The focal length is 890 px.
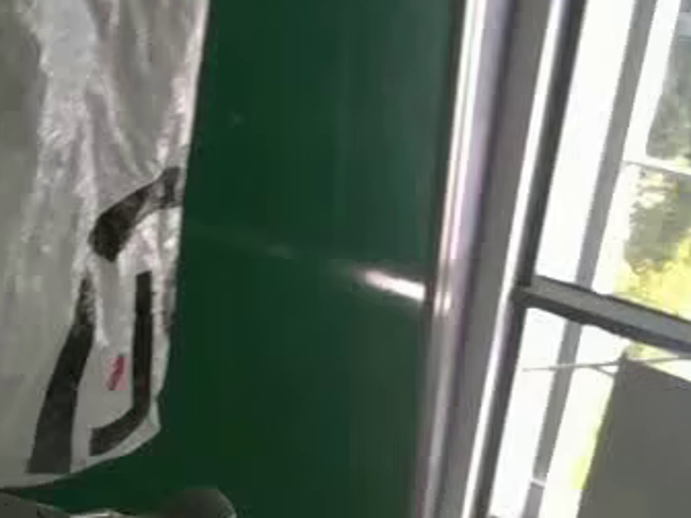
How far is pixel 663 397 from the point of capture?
5.030ft

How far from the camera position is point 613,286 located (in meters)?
1.95

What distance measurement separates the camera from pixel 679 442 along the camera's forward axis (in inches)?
59.60

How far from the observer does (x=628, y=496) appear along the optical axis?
156.3 centimetres

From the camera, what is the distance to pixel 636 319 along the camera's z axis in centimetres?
189.9
